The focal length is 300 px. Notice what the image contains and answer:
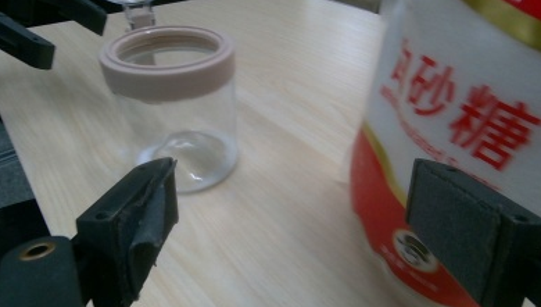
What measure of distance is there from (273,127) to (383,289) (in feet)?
0.539

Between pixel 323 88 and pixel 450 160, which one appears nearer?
pixel 450 160

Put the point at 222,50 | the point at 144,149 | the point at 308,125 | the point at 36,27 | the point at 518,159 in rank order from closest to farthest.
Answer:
the point at 518,159 → the point at 222,50 → the point at 144,149 → the point at 308,125 → the point at 36,27

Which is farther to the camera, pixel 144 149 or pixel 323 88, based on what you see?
pixel 323 88

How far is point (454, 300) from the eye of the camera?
14.4 cm

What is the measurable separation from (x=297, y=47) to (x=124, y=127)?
26.8cm

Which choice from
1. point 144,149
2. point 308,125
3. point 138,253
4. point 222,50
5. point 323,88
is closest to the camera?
point 138,253

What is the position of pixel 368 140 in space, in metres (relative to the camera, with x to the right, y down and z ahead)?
(0.053, -0.007, 0.165)

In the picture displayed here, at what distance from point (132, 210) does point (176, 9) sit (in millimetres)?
591

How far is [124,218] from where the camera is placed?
6.3cm

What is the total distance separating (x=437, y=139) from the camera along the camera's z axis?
115 mm

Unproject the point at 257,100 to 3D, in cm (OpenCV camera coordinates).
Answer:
(-1.4, -5.6, 32.1)

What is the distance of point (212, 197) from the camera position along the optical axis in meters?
0.214

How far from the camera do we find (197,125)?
0.627 feet

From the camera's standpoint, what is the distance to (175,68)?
6.13 inches

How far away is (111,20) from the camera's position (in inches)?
19.78

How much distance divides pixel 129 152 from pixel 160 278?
0.405 feet

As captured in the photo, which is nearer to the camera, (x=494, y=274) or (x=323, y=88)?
(x=494, y=274)

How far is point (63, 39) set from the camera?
43.0 centimetres

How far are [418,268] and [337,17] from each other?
0.509 meters

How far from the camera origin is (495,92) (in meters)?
0.095

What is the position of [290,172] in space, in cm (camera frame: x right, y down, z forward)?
(1.5, 1.5, 23.6)

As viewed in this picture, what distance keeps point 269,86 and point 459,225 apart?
11.39 inches
